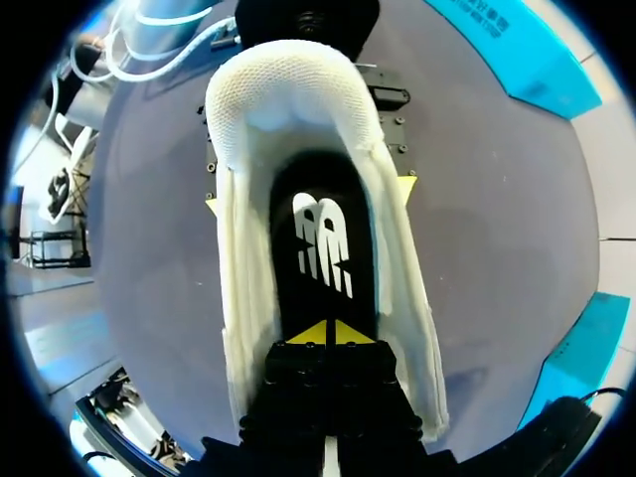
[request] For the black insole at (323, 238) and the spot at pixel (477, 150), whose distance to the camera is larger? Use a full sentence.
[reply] Comparing the black insole at (323, 238) with the spot at pixel (477, 150), the object at greater depth is the spot at pixel (477, 150).
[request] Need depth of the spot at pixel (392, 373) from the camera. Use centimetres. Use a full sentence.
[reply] From where the picture was taken, the spot at pixel (392, 373) is about 6.7 cm away.
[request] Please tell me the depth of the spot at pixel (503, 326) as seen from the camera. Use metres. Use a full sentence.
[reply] From where the picture was taken, the spot at pixel (503, 326) is about 0.157 m away.
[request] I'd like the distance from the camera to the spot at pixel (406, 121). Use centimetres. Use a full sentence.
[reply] The spot at pixel (406, 121) appears at a camera distance of 15.2 cm.
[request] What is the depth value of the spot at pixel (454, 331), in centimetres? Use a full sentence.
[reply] In camera coordinates, the spot at pixel (454, 331) has a depth of 15.6 cm.
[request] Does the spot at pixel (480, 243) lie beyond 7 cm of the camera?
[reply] Yes.
